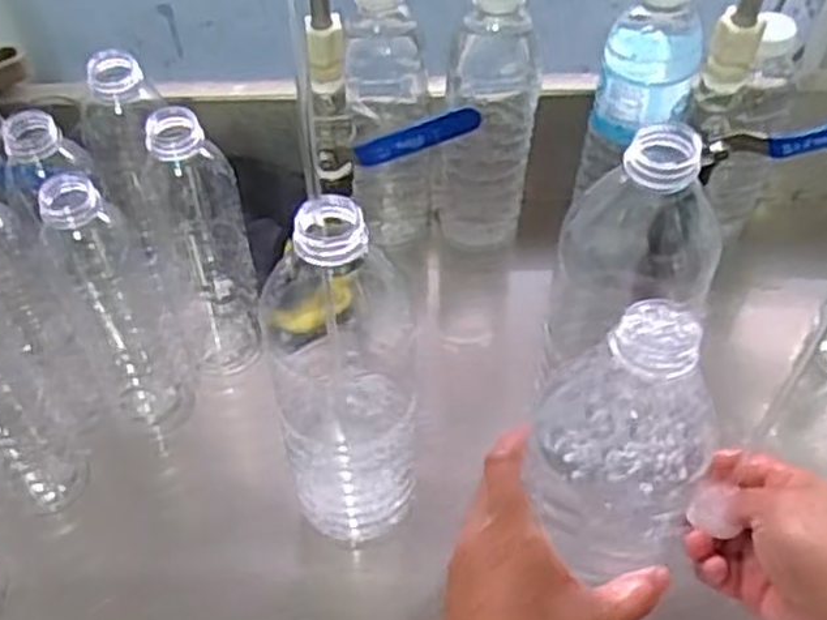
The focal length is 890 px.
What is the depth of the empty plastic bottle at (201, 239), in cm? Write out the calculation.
Opposite edges: (169, 105), (235, 373)
Real span ≈ 18.3 cm
Span in the image = √((235 − 169)² + (373 − 105)²) = 276 px
Distance from the camera = focal length × real span ÷ span in the image = 890 × 18.3 ÷ 276 = 59.0 cm
